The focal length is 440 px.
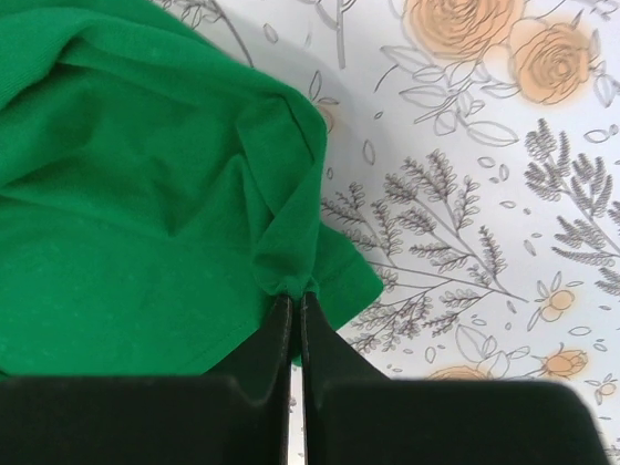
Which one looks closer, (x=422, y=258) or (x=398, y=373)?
(x=422, y=258)

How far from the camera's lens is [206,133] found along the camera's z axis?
17.0 cm

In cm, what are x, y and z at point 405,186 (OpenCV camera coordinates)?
(3.9, -1.9, 18.1)

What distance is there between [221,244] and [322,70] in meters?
0.082

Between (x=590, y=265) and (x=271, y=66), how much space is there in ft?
0.528

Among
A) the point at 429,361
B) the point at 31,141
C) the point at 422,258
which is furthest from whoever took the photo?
the point at 429,361

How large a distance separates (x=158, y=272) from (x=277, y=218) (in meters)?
0.074

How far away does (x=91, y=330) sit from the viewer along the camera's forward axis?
0.696ft

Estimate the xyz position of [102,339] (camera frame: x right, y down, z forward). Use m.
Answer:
(-0.104, 0.054, 0.214)

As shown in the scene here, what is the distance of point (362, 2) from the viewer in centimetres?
15.4

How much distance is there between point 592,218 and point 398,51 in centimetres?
10.9

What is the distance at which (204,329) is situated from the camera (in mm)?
209

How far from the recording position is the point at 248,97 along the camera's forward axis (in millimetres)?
162

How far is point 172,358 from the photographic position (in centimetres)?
21.7

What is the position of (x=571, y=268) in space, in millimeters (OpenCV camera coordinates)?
(117, 16, 194)

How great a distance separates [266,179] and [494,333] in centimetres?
13.3

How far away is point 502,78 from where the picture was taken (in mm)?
163

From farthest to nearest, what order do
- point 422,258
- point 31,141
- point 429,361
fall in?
1. point 429,361
2. point 422,258
3. point 31,141

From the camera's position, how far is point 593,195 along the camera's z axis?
0.591 feet

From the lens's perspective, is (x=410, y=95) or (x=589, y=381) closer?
(x=410, y=95)

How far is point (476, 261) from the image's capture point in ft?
0.636

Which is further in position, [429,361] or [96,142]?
[429,361]

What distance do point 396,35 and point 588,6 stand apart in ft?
0.216
